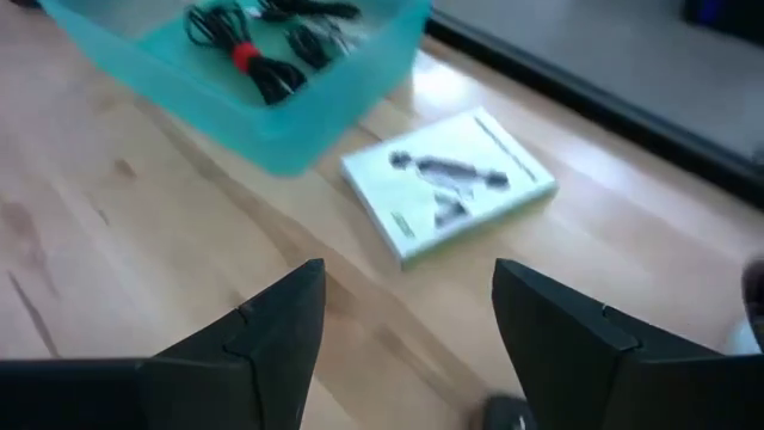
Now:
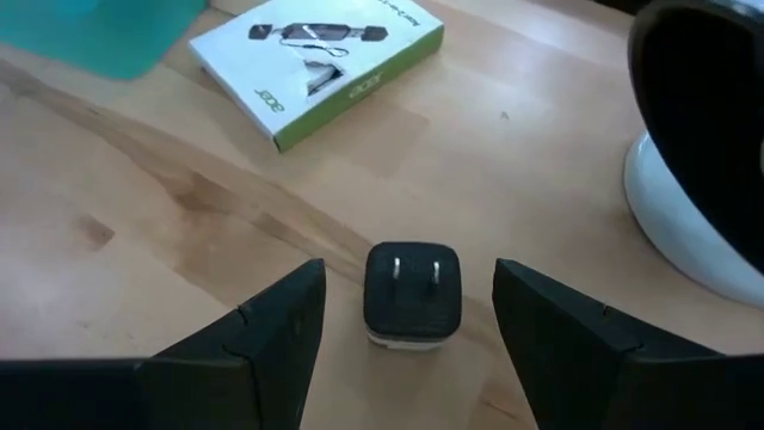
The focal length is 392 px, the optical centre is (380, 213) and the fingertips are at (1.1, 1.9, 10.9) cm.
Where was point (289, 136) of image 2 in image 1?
[414, 260]
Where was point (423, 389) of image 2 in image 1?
out of view
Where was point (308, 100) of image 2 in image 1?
[436, 233]
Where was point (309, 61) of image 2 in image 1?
[439, 195]
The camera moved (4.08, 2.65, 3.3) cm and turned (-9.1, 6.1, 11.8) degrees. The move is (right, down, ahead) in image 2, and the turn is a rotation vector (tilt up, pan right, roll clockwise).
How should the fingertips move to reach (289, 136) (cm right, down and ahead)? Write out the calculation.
Same point in image 1: (414, 260)
Lens distortion: small
Corrected for the turn = (414, 260) rotated by (9.1, -6.1, -11.8) degrees = (375, 194)
Disparity in x = 375 - 289 = 86 px
Pixels from centre = 375 - 380 = -5 px
Depth = (focal length × move right - pixels from centre × move ahead) / disparity = (392 × 4.08 - (-5) × 3.3) / 86 = (1599.36 - (-16.5)) / 86 = 1615.86 / 86 = 18.8 cm
Right of the camera = (x - centre x) × depth / focal length = (289 - 380) × 18.8 / 392 = -4.4 cm
Down from the camera = (y - centre y) × depth / focal length = (136 - 213) × 18.8 / 392 = -3.7 cm
Offset = (right, down, depth) - fingertips = (-4.4, -3.7, 18.8) - (1.1, 1.9, 10.9) = (-5.5, -5.6, 7.9) cm
Between the fingers? no
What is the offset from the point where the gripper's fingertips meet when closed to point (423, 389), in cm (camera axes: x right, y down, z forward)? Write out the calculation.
Same point in image 1: out of view, so can't triangulate
Depth by eye ≈ 14.5 cm
Right of the camera = (x - centre x) × depth / focal length = (423 - 380) × 14.5 / 392 = 1.6 cm
Down from the camera = (y - centre y) × depth / focal length = (389 - 213) × 14.5 / 392 = 6.5 cm
Offset = (right, down, depth) - fingertips = (1.6, 6.5, 14.5) - (1.1, 1.9, 10.9) = (0.5, 4.6, 3.6) cm
Between the fingers? no
